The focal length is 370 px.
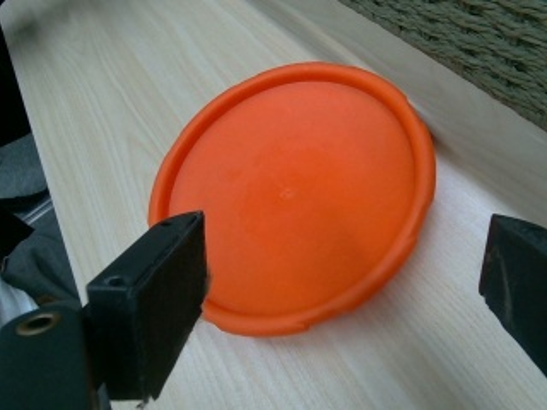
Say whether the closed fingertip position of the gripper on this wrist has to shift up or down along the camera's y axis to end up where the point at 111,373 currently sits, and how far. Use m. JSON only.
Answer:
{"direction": "down", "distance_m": 0.023}

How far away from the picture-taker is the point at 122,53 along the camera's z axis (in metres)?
0.337

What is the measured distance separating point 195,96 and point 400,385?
224mm

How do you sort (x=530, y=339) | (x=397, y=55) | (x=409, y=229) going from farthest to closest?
(x=397, y=55), (x=409, y=229), (x=530, y=339)

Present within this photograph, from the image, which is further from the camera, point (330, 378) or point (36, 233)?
point (36, 233)

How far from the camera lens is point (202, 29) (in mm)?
307

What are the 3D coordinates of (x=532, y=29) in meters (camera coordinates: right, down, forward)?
(0.103, -0.070, 0.138)

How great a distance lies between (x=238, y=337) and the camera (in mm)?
180

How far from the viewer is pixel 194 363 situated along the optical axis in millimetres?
184

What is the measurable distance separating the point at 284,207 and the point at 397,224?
60 millimetres

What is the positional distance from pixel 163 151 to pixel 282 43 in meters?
0.112

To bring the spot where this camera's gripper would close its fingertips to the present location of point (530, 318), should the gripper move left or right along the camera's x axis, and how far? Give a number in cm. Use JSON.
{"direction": "right", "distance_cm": 3.5}

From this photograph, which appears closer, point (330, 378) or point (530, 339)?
point (530, 339)

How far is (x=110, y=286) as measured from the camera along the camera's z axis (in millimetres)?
65

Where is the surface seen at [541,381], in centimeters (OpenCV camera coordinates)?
(9.8, 6.5, 12.7)

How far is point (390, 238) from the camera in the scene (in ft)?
0.520

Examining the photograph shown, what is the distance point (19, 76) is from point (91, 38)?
0.084 metres

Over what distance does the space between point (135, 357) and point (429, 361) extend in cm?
12.2

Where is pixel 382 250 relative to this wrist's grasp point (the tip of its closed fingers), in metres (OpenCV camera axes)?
(0.028, 0.013, 0.047)

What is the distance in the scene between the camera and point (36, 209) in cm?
143.0

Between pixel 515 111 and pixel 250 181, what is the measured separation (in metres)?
0.141

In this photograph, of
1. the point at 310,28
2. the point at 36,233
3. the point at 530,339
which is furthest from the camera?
the point at 36,233

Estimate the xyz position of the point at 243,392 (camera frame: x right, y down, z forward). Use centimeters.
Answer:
(-1.3, 8.4, 16.8)

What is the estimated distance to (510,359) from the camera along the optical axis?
0.133 meters

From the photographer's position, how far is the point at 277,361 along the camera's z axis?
16.8 centimetres

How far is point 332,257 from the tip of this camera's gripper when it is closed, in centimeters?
6.3
